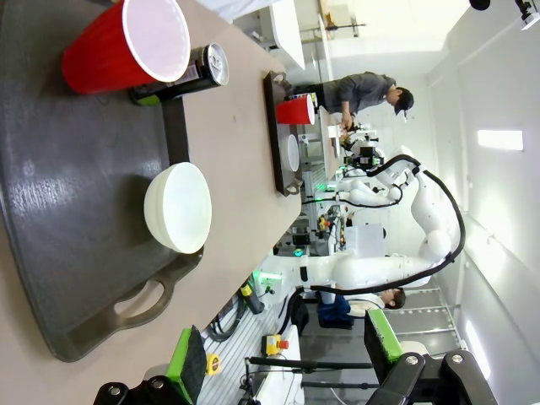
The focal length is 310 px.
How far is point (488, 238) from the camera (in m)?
2.944
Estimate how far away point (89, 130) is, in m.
0.287
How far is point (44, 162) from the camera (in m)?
0.234
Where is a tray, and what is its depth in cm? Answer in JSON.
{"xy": [68, 219], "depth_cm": 26.3}
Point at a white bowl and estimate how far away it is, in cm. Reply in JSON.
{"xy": [179, 208], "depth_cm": 37.0}
